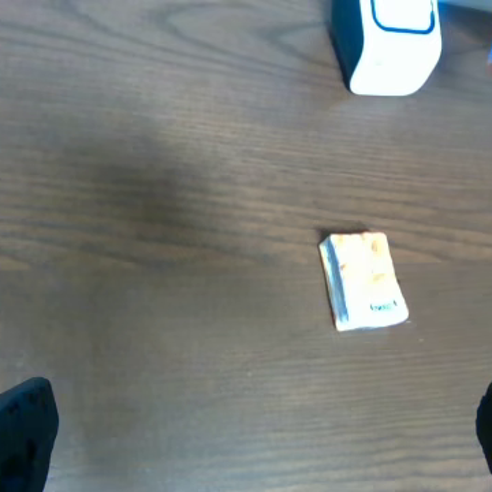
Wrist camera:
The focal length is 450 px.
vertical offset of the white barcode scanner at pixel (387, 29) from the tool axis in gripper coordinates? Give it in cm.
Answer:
Up: 7.3cm.
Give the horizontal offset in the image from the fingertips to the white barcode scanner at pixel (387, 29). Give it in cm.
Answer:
Right: 11.0cm.
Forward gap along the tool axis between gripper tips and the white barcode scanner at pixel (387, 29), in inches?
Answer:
15.1in.
